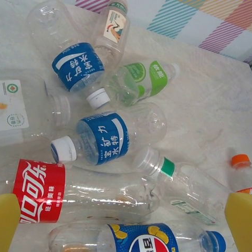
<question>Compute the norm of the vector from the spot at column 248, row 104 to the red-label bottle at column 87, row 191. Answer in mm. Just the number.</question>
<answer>522</answer>
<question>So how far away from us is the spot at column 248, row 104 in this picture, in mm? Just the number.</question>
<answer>559</answer>
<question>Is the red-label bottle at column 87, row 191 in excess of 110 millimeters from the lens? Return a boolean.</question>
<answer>true</answer>
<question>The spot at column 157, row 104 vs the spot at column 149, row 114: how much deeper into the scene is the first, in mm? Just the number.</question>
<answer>104</answer>
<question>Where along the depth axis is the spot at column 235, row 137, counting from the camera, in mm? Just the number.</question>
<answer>468</answer>
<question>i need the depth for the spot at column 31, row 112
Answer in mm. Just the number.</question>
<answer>225</answer>
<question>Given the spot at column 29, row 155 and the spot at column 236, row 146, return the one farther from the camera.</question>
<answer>spot at column 236, row 146</answer>
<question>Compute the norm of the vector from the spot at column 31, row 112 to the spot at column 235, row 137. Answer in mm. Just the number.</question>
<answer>429</answer>
